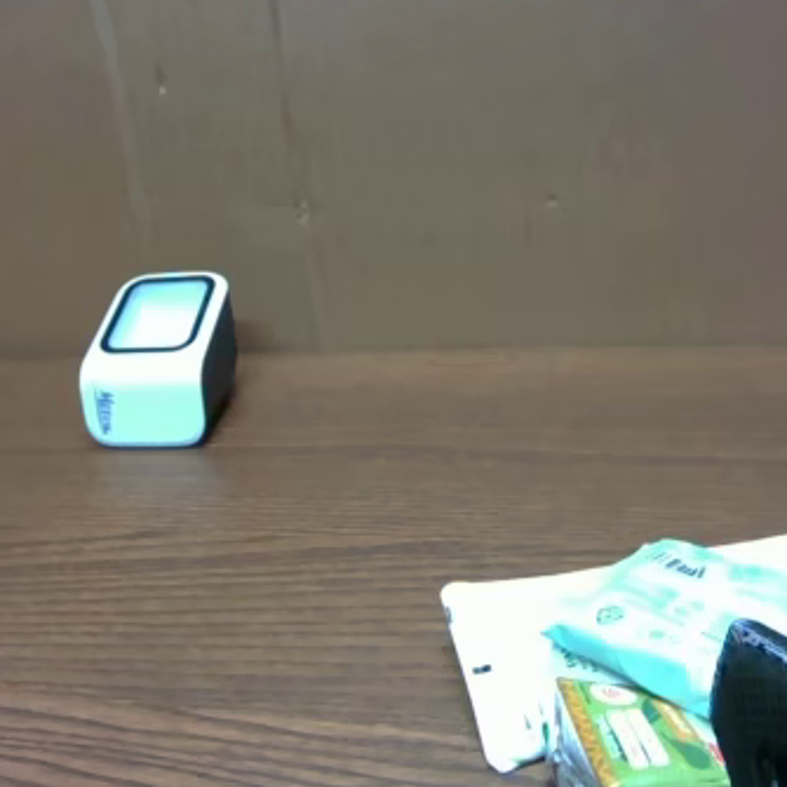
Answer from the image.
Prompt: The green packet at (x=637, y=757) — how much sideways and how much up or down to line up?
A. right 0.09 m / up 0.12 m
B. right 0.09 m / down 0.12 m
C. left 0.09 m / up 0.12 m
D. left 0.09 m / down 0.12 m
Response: B

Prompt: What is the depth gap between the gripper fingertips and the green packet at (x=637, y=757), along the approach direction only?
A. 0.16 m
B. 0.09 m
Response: B

